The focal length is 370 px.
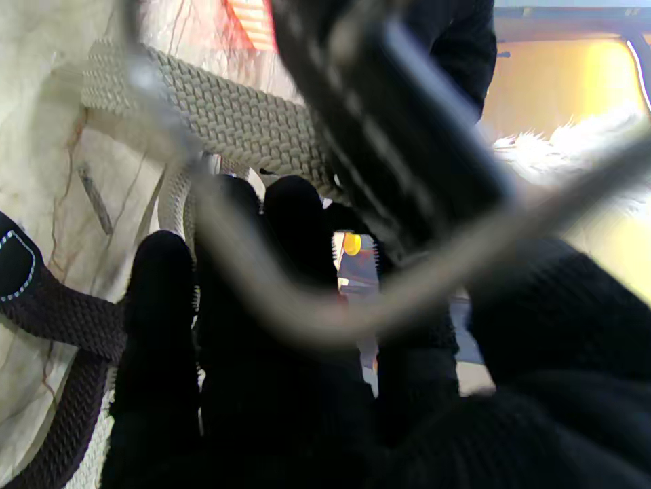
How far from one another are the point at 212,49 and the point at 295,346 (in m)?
0.353

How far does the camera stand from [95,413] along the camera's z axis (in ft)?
0.696

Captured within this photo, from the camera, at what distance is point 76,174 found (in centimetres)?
21.2

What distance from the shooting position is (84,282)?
0.760ft

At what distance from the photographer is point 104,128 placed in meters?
0.227

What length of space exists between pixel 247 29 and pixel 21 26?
305mm

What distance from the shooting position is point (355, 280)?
53.6 cm

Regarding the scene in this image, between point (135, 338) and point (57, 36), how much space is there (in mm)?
179

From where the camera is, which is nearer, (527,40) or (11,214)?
(11,214)

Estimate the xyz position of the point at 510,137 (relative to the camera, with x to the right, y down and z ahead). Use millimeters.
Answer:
(334, -192, 670)

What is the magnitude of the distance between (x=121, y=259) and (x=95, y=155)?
0.077m

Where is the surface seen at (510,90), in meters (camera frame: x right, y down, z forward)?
(0.366, -0.304, 0.736)

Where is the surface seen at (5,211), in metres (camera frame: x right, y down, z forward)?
(-0.152, -0.016, 0.172)

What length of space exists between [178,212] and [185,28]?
152 mm

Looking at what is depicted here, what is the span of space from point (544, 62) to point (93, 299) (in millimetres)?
910

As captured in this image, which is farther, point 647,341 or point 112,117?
point 112,117

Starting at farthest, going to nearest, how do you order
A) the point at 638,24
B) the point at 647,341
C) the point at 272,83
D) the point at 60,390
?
the point at 638,24
the point at 272,83
the point at 60,390
the point at 647,341

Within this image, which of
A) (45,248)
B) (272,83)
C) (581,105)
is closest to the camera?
(45,248)

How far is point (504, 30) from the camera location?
849 millimetres

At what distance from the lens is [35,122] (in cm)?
18.1

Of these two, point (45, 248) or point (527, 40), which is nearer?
point (45, 248)

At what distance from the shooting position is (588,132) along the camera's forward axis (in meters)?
0.653

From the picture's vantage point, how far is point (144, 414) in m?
0.090
